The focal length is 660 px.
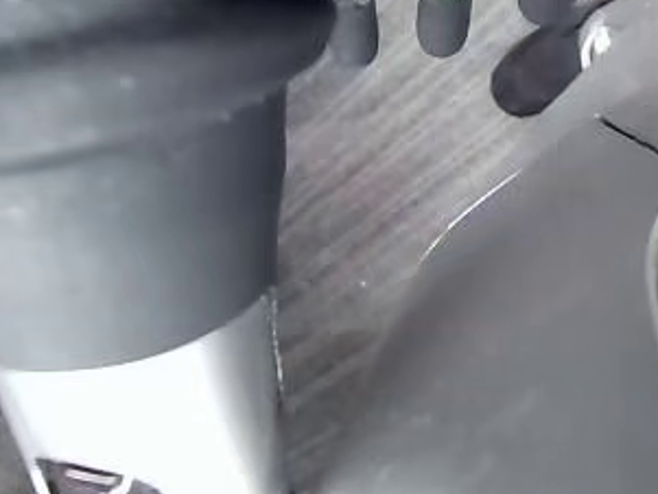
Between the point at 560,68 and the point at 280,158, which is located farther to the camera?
the point at 560,68

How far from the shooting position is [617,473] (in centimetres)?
7.8

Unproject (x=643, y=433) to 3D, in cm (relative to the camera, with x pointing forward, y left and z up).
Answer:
(7.9, -3.8, -2.2)

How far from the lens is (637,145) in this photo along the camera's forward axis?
144 millimetres

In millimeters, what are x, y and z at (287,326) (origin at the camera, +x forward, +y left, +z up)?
(792, 48, -92)

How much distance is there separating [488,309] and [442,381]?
16 millimetres

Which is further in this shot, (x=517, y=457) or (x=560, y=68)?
(x=560, y=68)

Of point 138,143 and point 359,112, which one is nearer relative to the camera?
point 138,143

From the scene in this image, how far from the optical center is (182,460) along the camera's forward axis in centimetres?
6.9

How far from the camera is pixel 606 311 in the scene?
0.317ft

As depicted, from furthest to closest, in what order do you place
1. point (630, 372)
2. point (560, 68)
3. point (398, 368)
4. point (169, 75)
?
point (560, 68), point (398, 368), point (630, 372), point (169, 75)

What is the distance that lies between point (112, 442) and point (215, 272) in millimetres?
22

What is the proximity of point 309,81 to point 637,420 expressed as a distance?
62.3 cm

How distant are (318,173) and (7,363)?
25.41 inches

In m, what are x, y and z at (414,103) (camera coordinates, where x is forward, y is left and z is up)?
(0.633, -0.083, 0.141)

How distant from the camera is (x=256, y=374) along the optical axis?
70mm

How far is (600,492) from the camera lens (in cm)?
7.7

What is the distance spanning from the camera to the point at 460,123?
2.040 feet

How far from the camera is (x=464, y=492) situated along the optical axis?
89 millimetres

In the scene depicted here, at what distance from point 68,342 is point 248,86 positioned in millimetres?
28

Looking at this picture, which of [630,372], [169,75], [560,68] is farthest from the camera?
[560,68]

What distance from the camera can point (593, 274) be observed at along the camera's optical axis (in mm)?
106

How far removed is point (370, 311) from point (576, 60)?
343 millimetres
